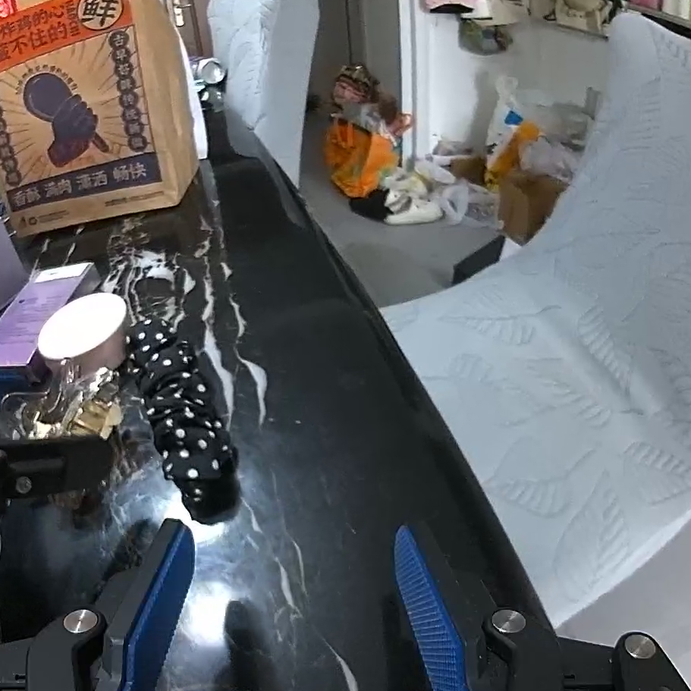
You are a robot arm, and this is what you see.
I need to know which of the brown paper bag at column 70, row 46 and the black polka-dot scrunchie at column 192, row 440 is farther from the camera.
brown paper bag
